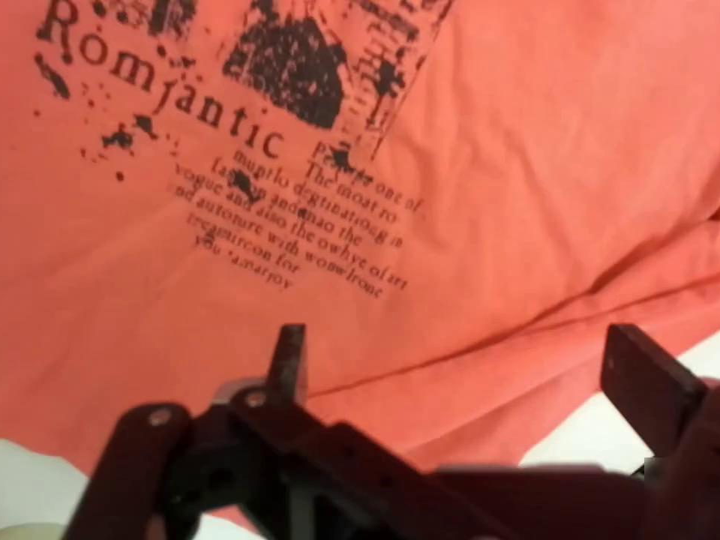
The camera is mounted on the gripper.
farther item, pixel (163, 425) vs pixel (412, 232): pixel (412, 232)
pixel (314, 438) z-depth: 10 centimeters
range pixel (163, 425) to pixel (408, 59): 17 centimeters
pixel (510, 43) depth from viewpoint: 22 centimeters
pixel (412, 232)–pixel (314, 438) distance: 17 centimeters
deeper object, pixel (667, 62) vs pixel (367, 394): pixel (367, 394)
